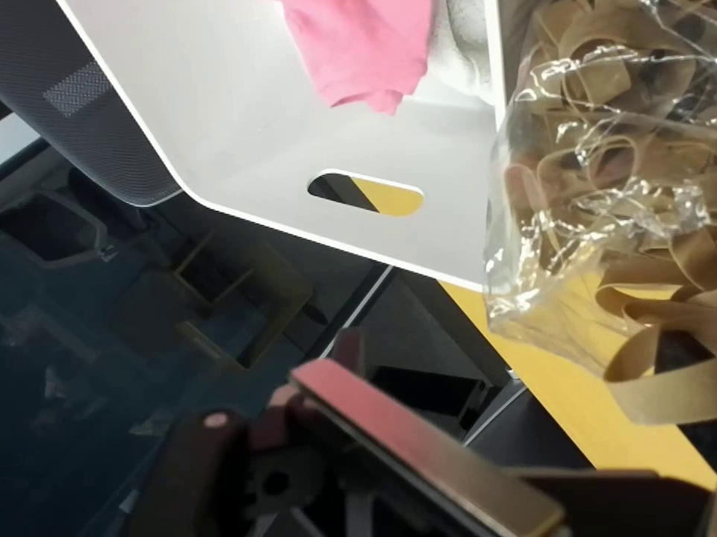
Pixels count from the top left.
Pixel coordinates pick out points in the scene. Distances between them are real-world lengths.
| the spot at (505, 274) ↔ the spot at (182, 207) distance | 340.4 centimetres |
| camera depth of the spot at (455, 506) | 7.6 centimetres |
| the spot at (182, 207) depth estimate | 337.5 centimetres |
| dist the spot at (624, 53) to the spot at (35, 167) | 233.5 centimetres |
